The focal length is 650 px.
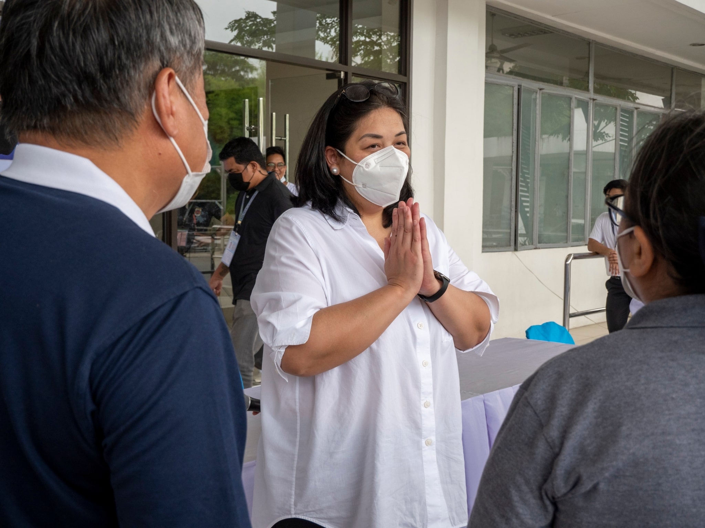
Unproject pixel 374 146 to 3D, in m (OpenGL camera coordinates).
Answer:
(0.05, 0.29, -1.62)

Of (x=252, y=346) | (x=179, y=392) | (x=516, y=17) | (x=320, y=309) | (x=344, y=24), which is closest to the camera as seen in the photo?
(x=179, y=392)

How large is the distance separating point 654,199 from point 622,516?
0.37 meters

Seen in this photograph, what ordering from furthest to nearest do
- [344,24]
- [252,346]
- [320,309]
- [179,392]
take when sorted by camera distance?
[344,24]
[252,346]
[320,309]
[179,392]

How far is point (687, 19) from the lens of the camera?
277 inches

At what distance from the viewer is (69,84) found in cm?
71

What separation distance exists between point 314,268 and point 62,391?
0.79 metres

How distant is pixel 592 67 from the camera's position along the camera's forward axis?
7.64 meters

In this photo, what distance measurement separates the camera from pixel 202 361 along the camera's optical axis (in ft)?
2.12

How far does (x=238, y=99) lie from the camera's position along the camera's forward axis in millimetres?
6301

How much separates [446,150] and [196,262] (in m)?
2.42

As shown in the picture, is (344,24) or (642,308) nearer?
(642,308)

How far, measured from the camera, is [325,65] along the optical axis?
5160mm

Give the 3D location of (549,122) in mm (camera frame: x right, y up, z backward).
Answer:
(2167, 1551, -7172)

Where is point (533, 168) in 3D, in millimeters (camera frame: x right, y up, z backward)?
(1951, 1036, -7062)

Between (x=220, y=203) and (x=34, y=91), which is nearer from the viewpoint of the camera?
(x=34, y=91)

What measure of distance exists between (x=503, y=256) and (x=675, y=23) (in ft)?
10.8

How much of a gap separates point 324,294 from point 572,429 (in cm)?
72

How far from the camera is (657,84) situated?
8812mm

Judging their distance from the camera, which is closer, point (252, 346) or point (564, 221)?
point (252, 346)

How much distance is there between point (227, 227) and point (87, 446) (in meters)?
5.65

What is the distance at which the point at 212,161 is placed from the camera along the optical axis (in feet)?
21.7

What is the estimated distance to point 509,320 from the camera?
683 cm
